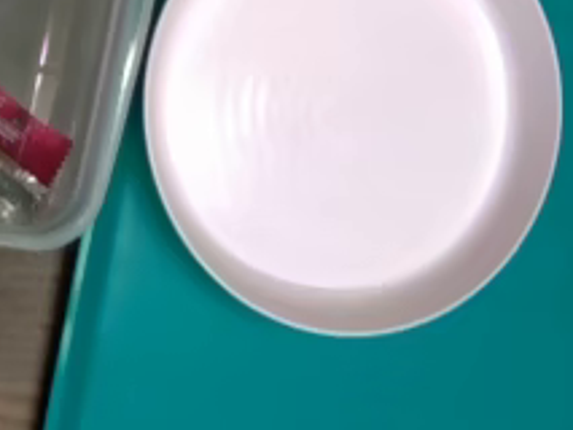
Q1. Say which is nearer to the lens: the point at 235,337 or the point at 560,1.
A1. The point at 235,337.

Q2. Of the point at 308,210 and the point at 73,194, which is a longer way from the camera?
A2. The point at 308,210.

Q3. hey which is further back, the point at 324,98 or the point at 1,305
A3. The point at 324,98.

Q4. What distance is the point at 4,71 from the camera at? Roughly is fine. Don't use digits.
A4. Thirty-three centimetres.

